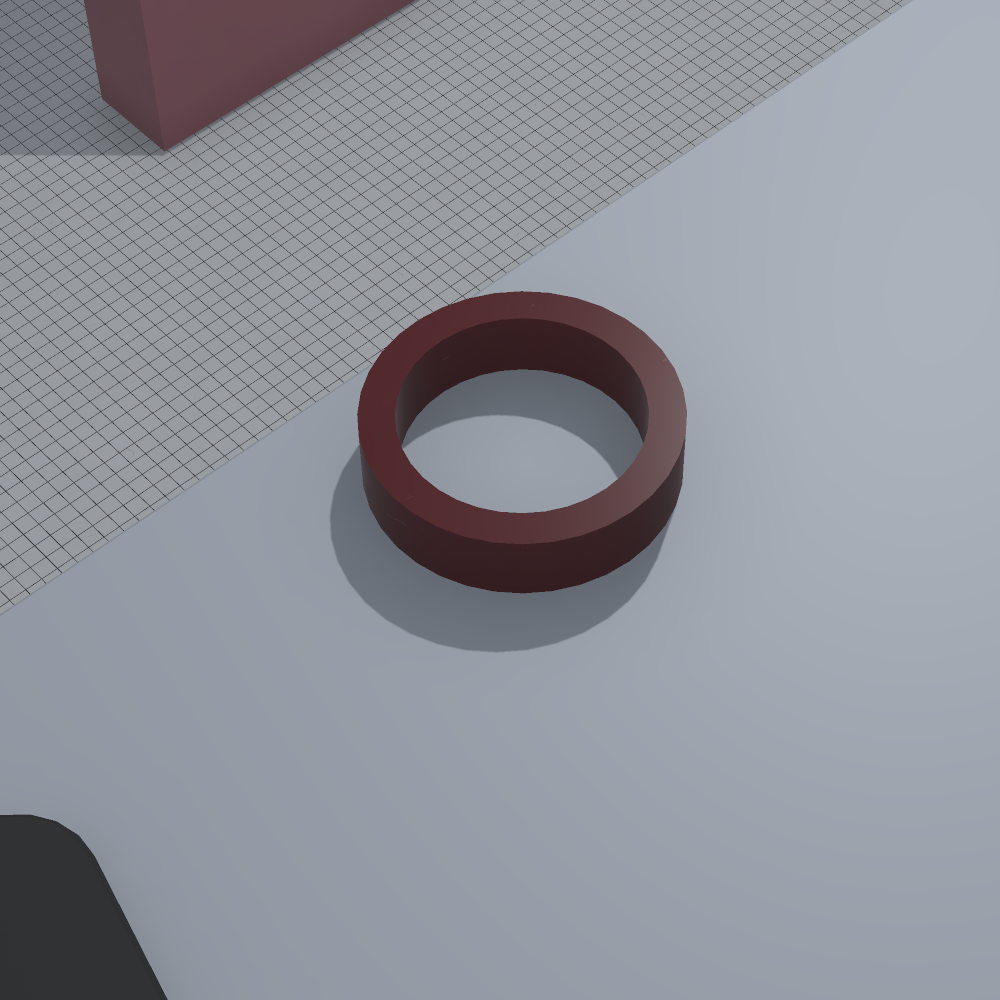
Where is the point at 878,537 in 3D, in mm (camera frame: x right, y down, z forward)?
(113, 11, 762)

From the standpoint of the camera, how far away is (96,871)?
26.94 inches

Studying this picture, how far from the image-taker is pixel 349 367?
1629mm

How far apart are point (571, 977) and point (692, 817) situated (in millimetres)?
59

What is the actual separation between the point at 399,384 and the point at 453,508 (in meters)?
0.051

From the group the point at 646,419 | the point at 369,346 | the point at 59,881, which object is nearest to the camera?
the point at 59,881

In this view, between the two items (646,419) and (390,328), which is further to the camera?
(390,328)

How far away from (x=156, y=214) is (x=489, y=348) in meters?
0.960

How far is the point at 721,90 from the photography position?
1782mm

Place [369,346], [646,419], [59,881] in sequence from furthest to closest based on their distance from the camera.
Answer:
[369,346], [646,419], [59,881]

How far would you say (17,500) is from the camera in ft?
5.138

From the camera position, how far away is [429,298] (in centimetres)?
166.5

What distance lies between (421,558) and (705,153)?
196 mm

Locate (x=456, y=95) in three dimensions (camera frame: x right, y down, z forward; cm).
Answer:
(-3.0, -28.3, 178.3)

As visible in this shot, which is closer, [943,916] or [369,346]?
[943,916]

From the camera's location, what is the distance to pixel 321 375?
1.625m

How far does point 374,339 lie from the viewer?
64.70 inches

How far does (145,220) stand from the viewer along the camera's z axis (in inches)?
67.41

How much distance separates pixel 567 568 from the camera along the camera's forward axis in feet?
2.442

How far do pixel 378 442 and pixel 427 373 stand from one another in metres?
0.039

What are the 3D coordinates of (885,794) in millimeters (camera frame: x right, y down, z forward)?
(107, 82, 707)

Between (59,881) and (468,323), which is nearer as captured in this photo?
(59,881)
